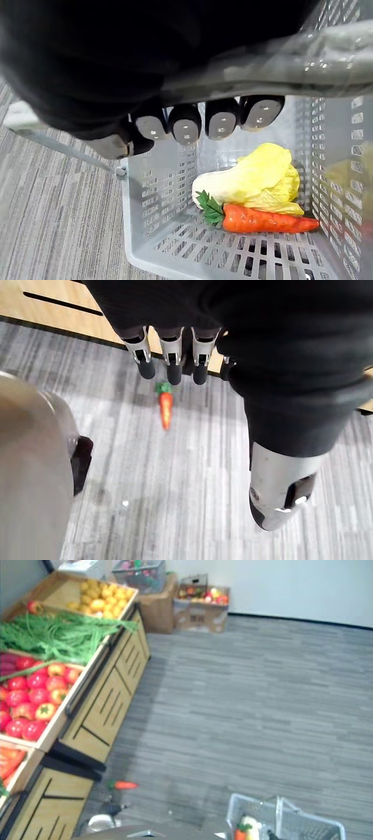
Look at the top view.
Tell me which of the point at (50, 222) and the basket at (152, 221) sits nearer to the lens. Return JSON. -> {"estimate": "basket at (152, 221)"}
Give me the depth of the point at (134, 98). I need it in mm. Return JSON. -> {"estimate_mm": 63}
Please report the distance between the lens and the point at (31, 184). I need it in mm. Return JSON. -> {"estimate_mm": 858}
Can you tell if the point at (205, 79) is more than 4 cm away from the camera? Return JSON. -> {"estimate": true}
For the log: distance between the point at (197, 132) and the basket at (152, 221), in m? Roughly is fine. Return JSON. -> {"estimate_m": 0.21}
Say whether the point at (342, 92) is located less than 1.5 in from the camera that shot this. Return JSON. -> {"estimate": false}
